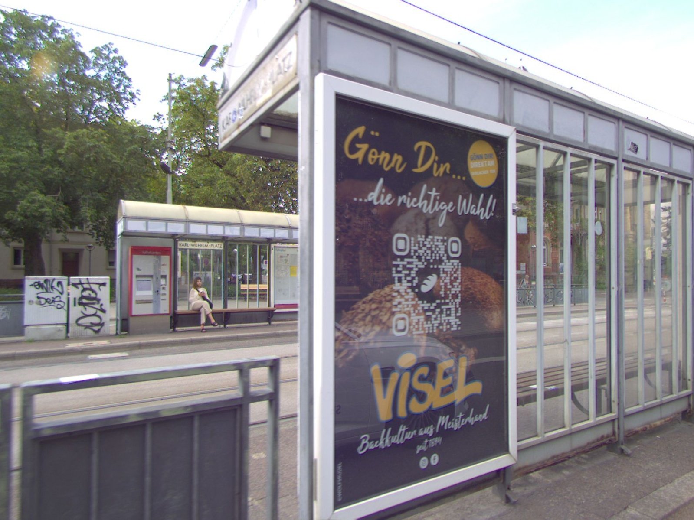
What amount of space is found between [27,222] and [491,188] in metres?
24.9

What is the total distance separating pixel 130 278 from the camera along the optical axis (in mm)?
9571

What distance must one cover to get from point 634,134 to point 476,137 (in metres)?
1.86

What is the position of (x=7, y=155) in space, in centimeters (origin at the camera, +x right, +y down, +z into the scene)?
(-1390, -412, 1695)

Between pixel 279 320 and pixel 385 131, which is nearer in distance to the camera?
pixel 385 131

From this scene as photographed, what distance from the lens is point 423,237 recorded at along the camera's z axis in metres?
2.22

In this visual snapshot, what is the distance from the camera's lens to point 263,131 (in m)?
3.15

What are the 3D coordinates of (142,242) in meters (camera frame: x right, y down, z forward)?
(-4.77, -0.38, 9.75)

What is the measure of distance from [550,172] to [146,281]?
9292 mm

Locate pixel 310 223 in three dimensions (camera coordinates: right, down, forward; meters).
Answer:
(-0.16, -0.15, 1.81)

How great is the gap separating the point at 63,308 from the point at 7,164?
42.9ft

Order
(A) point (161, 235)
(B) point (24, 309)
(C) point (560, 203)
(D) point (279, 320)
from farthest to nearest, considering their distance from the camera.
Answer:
(D) point (279, 320), (A) point (161, 235), (B) point (24, 309), (C) point (560, 203)

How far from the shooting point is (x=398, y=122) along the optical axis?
2.12 m

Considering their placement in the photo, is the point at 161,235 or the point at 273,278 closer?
the point at 161,235

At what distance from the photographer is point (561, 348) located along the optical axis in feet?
26.8

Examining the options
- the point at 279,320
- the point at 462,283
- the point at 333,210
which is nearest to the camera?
the point at 333,210

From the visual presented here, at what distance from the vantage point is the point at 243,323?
34.1 feet

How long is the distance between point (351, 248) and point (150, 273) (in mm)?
9210

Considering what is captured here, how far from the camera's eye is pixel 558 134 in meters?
2.83

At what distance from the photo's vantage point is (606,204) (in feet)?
10.3

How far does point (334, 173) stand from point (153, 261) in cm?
920

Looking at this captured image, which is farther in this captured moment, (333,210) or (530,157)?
(530,157)

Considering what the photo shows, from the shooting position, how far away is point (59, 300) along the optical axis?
897 centimetres
